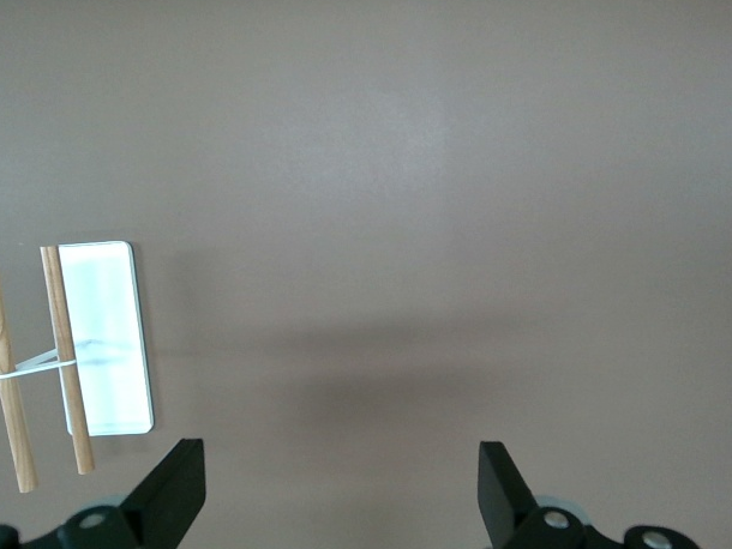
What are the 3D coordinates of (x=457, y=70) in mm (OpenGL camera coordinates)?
(103, 230, -518)

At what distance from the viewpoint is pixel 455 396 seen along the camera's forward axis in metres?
0.565

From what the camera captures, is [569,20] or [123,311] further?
[123,311]

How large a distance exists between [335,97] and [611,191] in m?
0.334

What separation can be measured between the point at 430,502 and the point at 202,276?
1.312 ft

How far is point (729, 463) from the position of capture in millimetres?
561

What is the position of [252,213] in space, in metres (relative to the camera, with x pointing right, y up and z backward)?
(-0.133, 0.071, -0.548)

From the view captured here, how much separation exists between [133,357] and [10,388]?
0.445 feet

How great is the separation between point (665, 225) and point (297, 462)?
1.726 ft

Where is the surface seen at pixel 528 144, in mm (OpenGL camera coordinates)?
(185, 148, -525)

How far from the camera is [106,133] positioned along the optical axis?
544 millimetres

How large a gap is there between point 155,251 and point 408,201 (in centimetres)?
30.7

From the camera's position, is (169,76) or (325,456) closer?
(169,76)

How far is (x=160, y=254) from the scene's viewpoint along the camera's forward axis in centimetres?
55.9

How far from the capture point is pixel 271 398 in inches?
22.64

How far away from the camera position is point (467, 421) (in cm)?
56.8

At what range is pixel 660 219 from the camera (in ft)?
1.735

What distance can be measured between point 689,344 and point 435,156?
378 mm

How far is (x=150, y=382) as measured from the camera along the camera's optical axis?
579 millimetres

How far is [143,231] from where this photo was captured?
0.556 m
